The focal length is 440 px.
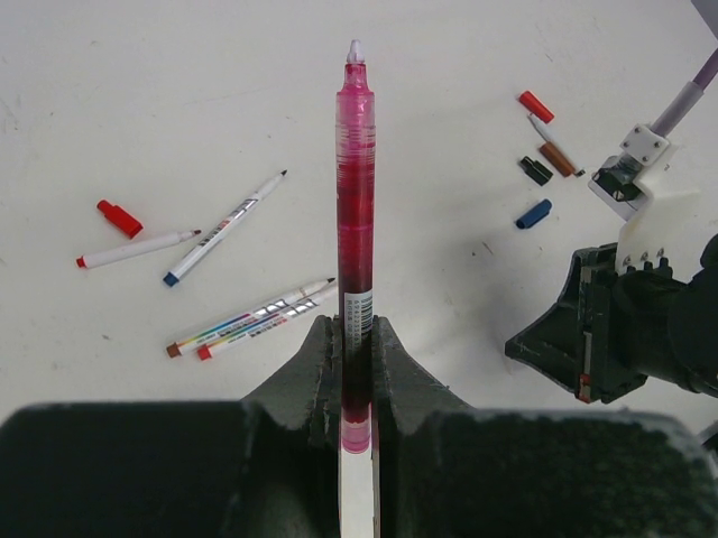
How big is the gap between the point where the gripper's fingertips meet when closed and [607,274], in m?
0.20

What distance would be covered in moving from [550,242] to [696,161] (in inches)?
9.76

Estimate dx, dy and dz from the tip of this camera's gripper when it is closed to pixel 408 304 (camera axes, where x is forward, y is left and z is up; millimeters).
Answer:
(223, -42, -8)

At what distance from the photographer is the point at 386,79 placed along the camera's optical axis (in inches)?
17.24

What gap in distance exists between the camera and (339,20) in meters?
0.45

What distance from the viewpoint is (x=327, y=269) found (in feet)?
1.20

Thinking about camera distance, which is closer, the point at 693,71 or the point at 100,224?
the point at 100,224

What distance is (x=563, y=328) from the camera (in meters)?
0.32

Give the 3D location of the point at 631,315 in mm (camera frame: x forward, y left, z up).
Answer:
(262, -163, -25)

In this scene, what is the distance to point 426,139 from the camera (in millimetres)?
428

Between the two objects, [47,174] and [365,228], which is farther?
[47,174]

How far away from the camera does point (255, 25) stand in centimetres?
42.0

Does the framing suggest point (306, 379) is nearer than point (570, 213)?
Yes

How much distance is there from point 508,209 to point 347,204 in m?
0.35

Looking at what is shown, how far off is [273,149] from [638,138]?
0.27 metres

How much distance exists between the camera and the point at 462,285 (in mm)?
390

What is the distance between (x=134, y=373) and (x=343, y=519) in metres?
0.18

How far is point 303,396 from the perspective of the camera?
81 mm

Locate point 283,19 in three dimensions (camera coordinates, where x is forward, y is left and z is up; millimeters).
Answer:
(430, 75, 251)

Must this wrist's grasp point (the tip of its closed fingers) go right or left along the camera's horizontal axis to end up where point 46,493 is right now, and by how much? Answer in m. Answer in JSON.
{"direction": "left", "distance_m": 0.021}

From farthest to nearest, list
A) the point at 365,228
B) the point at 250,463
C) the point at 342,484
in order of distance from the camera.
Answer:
the point at 342,484 > the point at 365,228 > the point at 250,463

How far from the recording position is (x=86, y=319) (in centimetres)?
31.0

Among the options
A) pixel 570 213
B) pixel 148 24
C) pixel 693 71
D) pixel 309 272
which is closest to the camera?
pixel 309 272

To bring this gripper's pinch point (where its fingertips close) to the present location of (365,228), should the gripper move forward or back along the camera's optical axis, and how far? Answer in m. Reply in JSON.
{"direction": "back", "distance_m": 0.034}

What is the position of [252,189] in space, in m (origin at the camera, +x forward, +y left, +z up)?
(0.369, 0.089, 0.070)

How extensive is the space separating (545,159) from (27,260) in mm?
470

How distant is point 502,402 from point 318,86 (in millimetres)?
330
